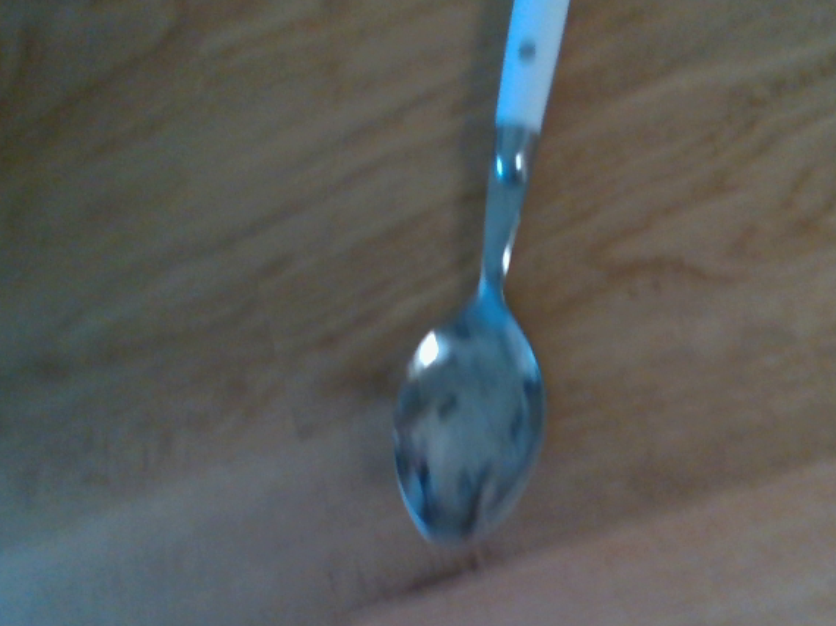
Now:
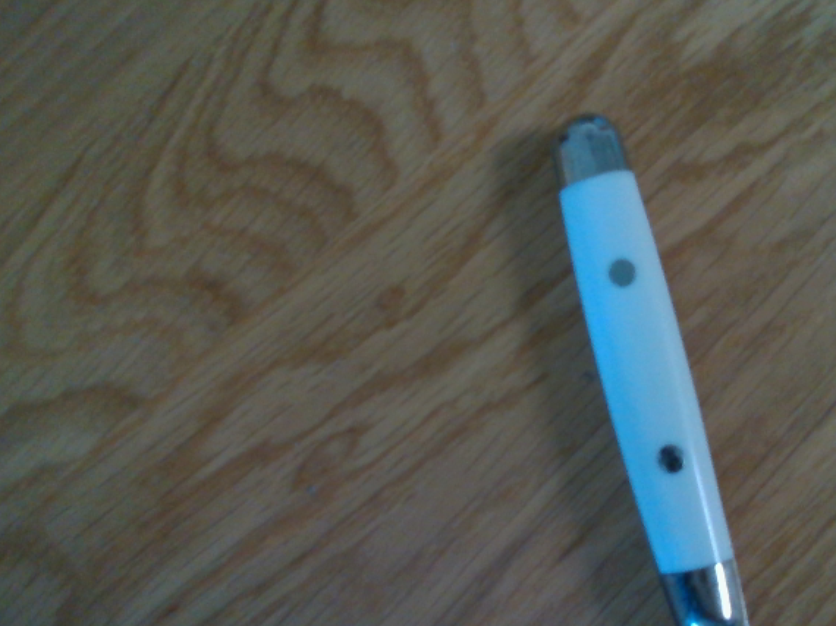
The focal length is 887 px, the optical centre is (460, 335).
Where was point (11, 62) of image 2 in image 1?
out of view
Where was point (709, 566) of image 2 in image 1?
[522, 129]
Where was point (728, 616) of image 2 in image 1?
[517, 165]
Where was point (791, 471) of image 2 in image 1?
[605, 112]
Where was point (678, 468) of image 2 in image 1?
[525, 68]
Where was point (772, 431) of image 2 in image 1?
[605, 84]
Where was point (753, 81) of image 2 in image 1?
out of view
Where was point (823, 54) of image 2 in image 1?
out of view
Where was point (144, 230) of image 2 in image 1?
out of view
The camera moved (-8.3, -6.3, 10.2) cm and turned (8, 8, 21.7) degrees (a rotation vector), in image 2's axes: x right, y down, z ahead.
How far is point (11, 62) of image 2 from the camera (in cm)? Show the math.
Match in image 1: out of view, so can't triangulate
Depth ≈ 21.5 cm
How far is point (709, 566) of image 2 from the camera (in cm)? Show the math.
Match in image 1: (522, 129)
Lens distortion: small
Without the rotation = (522, 129) rotated by (-8, -8, -21.7) degrees = (344, 268)
Shift in x = 344 - 709 = -365 px
Pixels from centre = 344 - 460 = -116 px
Depth = (focal length · move right - pixels from centre · move ahead) / shift = (887 · (-8.3) - (-116) · 10.2) / (-365) = (-7362.1 - (-1183.2)) / (-365) = -6178.9 / (-365) = 16.9 cm
